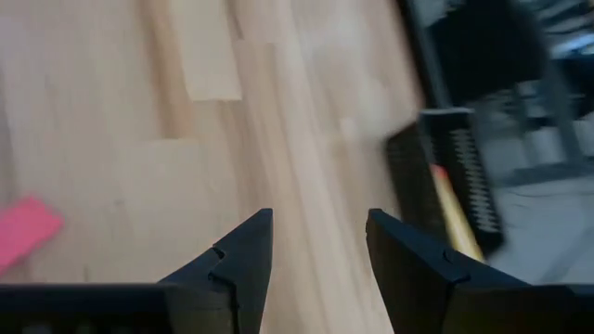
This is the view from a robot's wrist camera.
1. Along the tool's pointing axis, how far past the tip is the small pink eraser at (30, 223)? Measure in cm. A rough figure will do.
3 centimetres
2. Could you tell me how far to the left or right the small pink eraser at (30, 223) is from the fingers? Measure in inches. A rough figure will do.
Left by 5 inches
